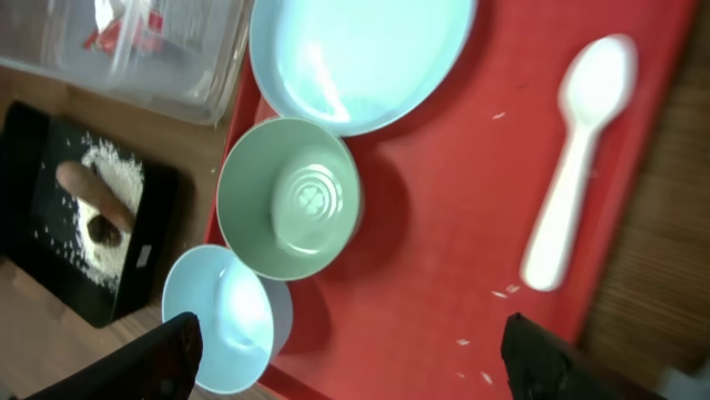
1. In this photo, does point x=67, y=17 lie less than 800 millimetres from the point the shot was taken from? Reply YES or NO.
YES
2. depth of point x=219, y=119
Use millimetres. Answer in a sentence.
I'd say 346 millimetres.
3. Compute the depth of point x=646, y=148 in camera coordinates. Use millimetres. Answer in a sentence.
Point x=646, y=148 sits about 217 millimetres away.
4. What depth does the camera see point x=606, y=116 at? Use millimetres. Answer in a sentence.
Point x=606, y=116 sits about 216 millimetres away.
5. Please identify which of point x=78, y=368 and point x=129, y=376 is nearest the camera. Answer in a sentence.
Point x=129, y=376 is closer to the camera.
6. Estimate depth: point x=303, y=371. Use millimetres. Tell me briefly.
Close to 306 millimetres.
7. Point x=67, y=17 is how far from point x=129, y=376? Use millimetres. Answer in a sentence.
My estimate is 547 millimetres.
